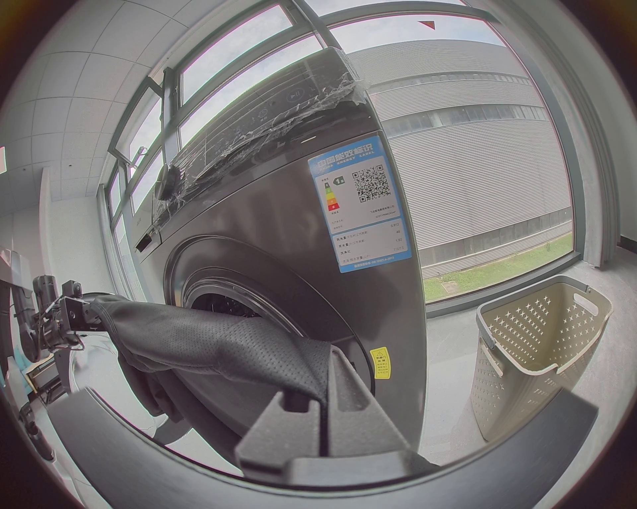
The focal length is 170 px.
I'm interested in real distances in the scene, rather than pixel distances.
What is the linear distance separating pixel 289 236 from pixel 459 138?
3.579 feet

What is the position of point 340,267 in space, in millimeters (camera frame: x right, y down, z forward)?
(20, 12, 160)

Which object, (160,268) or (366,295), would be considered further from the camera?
(160,268)

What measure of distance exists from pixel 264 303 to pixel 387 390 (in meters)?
0.20

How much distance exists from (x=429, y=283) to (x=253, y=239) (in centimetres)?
99.1

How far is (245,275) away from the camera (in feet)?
0.69

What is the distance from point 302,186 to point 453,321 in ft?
3.29

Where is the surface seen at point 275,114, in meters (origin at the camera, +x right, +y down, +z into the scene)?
(-0.041, -0.133, 0.133)

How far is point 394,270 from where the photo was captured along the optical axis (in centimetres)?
14.5

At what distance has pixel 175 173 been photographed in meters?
0.20

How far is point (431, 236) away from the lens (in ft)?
2.67

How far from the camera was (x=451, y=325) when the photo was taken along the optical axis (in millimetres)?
702

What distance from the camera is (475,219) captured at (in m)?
0.72

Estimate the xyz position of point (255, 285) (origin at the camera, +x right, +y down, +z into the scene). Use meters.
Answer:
(-0.081, 0.040, 0.210)

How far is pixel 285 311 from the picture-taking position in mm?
205

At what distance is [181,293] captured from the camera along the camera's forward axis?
0.28 m

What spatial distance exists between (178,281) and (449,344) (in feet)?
3.24

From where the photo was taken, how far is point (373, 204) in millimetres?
138

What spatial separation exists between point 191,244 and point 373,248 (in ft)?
0.83

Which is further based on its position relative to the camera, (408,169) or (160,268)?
(408,169)

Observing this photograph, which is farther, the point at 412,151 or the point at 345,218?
the point at 412,151

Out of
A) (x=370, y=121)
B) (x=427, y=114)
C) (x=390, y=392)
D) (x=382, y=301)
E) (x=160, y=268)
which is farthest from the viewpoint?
(x=427, y=114)

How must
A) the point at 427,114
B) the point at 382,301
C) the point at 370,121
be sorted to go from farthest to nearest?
the point at 427,114 → the point at 382,301 → the point at 370,121
